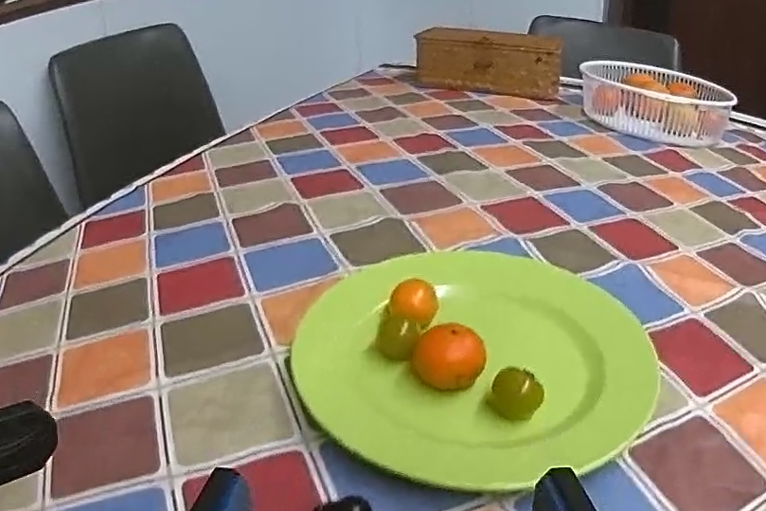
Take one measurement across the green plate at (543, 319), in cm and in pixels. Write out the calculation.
Real size ≈ 21.4 cm
Opposite edges: (291, 354), (658, 387)
Apparent size = sqrt((658 - 291)^2 + (387 - 354)^2) = 368 px
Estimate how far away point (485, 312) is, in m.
0.395
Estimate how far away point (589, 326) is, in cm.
36.7
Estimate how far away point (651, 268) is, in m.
0.457
